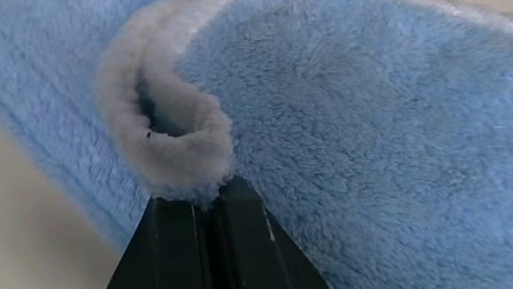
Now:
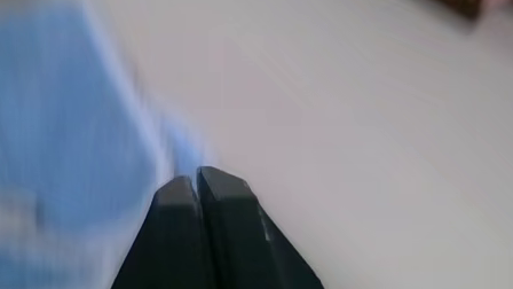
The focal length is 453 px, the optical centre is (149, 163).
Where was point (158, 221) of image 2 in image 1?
on the gripper
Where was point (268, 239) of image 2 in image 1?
on the gripper
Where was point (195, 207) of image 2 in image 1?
on the gripper
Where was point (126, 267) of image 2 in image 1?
on the gripper
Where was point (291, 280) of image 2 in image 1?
on the gripper
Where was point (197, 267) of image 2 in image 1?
on the gripper
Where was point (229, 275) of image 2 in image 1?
on the gripper
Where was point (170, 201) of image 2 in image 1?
on the gripper
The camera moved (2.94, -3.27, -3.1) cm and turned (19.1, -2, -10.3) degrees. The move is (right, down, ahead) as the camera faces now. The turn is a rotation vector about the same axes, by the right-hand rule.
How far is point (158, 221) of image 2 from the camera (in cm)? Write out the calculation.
Same point in image 1: it moves with the camera, so can't triangulate
Estimated depth ≈ 7.4 cm
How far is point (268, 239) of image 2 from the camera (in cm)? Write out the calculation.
Same point in image 1: it moves with the camera, so can't triangulate
Estimated depth ≈ 6.9 cm
